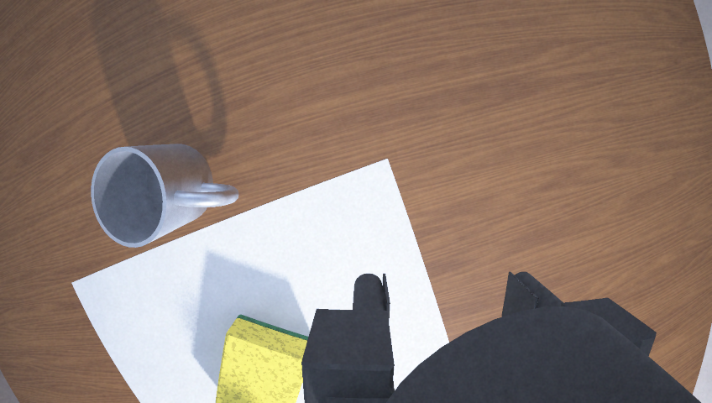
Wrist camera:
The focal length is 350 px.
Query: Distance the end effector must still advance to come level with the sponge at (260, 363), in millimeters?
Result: 91 mm
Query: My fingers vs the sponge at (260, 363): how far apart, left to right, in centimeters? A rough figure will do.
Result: 12 cm left
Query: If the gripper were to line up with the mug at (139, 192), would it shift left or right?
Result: Left
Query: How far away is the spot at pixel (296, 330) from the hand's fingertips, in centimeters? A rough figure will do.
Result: 18 cm
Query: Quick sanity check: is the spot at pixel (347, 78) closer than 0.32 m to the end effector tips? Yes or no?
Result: Yes
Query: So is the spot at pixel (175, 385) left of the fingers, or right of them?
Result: Left
